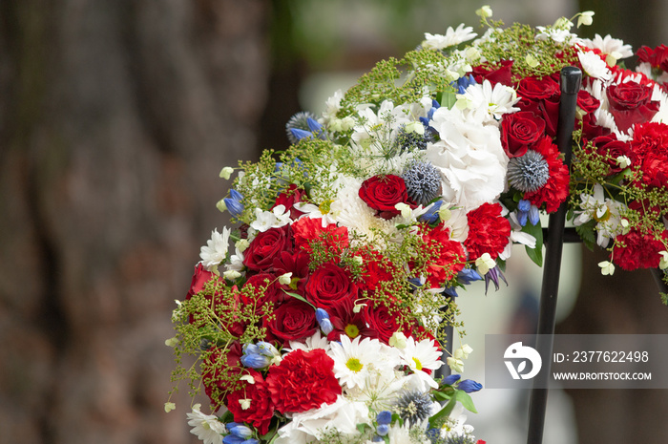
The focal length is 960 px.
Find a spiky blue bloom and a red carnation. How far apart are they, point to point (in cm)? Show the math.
Spiky blue bloom: pixel (422, 182), depth ≈ 79.6 cm
Red carnation: pixel (554, 180), depth ≈ 82.2 cm
Gap in the image plane ≈ 11.6 cm
Depth gap = 82.2 - 79.6 = 2.6 cm
Total distance = √(gap in the image plane² + depth gap²) = √(11.6² + 2.6²) = 11.9 cm
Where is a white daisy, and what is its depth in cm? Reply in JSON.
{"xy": [448, 37], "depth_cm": 90.7}
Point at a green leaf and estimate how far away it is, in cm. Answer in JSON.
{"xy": [538, 243], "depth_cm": 84.0}
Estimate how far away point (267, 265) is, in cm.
79.8
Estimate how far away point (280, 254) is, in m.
0.79
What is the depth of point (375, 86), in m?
0.85
